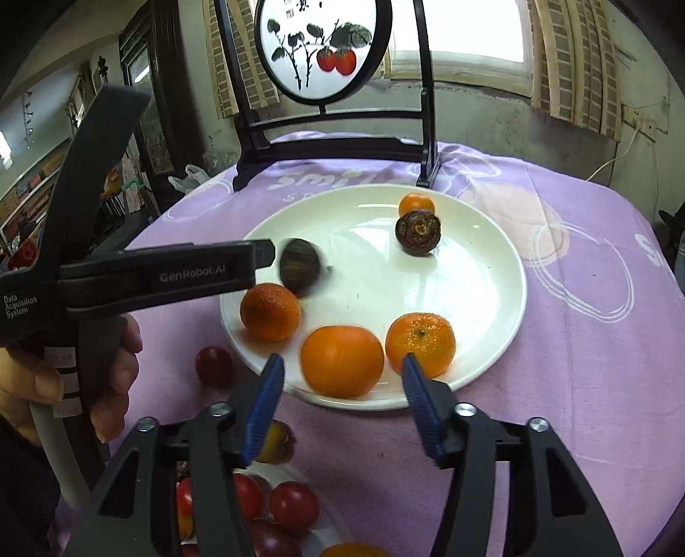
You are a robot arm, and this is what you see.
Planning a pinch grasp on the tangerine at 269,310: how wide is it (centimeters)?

Approximately 4.4 centimetres.

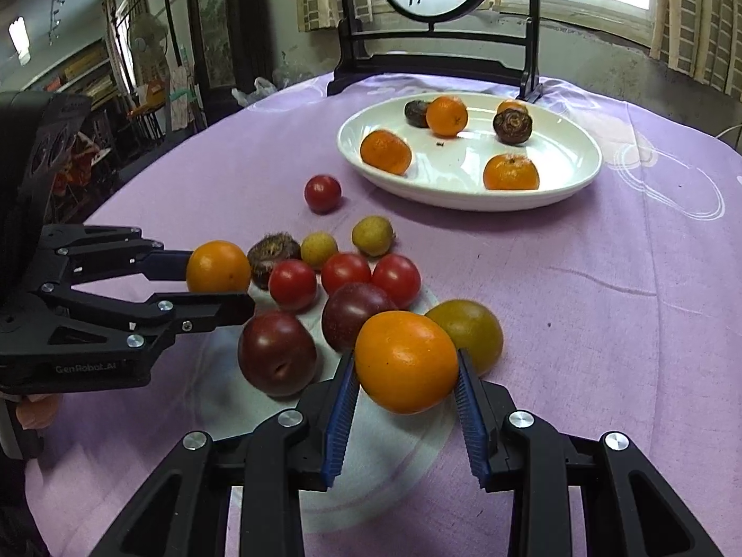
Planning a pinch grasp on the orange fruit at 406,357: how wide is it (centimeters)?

Approximately 3.4 centimetres.

